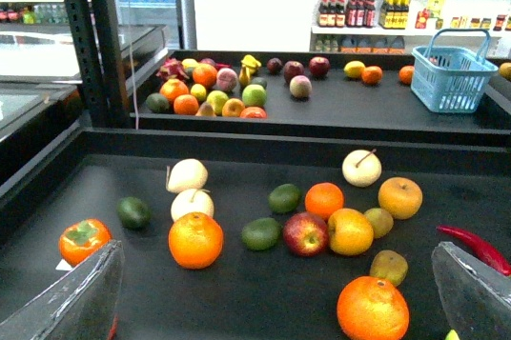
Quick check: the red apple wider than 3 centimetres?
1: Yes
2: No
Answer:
1: Yes
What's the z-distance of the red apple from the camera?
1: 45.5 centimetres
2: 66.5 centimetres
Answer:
2: 66.5 centimetres
